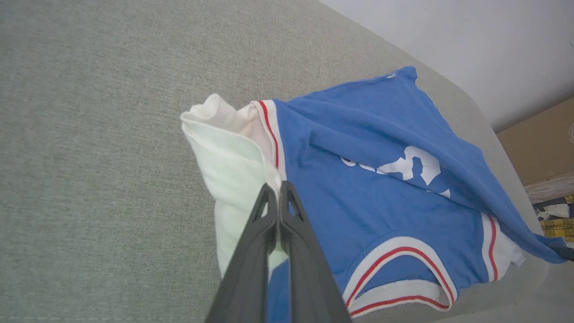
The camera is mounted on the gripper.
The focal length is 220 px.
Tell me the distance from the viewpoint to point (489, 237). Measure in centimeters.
The camera is 26.7 cm from point (489, 237).
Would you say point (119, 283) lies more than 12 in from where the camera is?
no
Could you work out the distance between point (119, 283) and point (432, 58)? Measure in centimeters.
About 88.1 cm, straight-line.
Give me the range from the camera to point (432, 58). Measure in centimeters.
Close to 68.3 cm.
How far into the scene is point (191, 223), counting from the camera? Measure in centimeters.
15.0 cm from the camera.
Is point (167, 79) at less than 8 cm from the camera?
no
